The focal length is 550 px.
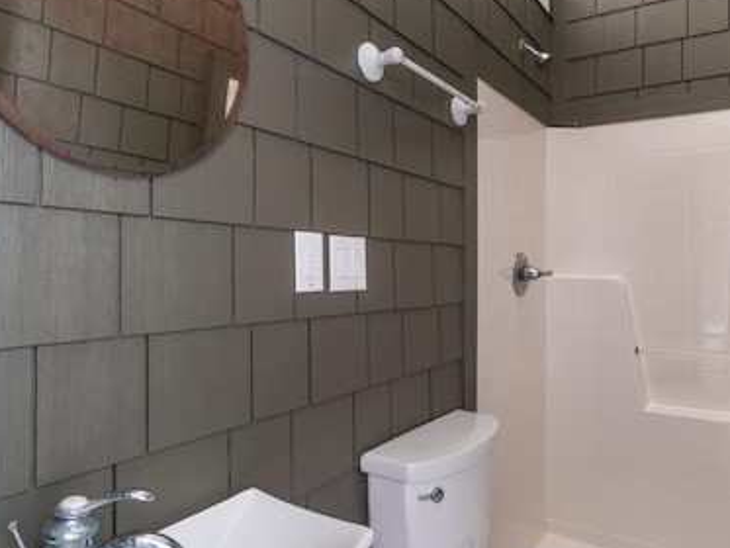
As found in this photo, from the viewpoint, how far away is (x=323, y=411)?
1.23 metres

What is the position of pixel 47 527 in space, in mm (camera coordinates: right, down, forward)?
(-381, 308, 718)

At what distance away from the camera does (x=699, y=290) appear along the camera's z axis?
82.6 inches

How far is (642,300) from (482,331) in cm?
85

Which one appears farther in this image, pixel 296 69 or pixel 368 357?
pixel 368 357

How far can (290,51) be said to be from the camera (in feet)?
3.72

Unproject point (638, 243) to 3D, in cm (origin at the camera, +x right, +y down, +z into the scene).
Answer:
(117, -13, 224)

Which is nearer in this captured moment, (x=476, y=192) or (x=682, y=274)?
(x=476, y=192)

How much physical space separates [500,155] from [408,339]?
0.88 meters

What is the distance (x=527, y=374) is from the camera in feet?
7.23

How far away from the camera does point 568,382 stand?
2335mm

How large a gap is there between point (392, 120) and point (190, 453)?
92cm

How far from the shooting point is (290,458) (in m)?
1.14

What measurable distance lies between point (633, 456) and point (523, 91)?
1.56m

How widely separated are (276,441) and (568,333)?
5.31 feet

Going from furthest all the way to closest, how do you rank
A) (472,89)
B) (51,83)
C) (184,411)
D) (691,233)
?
(691,233) > (472,89) > (184,411) > (51,83)

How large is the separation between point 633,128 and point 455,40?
1044 mm

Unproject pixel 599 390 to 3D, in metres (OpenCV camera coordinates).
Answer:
(1.00, 0.49, 2.26)

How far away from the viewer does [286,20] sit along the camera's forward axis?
112 centimetres

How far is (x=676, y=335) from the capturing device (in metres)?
2.14

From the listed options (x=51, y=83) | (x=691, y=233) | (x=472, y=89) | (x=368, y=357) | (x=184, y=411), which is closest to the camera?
(x=51, y=83)

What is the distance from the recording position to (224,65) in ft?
3.25

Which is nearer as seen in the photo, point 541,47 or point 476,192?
point 476,192
